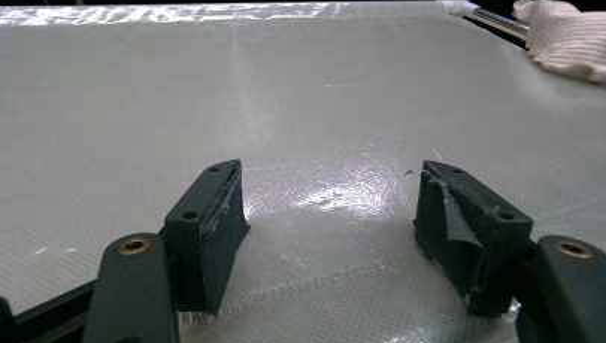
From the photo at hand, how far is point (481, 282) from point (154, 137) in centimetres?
17.8

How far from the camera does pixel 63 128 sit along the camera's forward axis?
192mm

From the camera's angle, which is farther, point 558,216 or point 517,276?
point 558,216

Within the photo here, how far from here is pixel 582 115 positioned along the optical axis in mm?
229

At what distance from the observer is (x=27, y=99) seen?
0.711ft

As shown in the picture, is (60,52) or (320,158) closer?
(320,158)

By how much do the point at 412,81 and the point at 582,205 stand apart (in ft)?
0.472

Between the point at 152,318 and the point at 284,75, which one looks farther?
the point at 284,75

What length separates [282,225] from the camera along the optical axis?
0.131 metres

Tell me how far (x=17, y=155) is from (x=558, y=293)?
0.754 ft

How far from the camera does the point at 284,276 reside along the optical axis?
4.01 inches

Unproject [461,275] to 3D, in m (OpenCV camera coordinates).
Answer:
(0.041, 0.027, 0.084)

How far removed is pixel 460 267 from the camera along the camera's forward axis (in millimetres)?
84

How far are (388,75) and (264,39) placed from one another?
0.126 m

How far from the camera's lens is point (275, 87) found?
241 millimetres

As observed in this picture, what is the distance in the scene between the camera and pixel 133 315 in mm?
48

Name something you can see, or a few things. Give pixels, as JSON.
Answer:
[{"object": "cloth", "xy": [570, 39]}]

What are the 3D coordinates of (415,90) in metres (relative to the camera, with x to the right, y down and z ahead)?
(0.086, -0.062, 0.247)
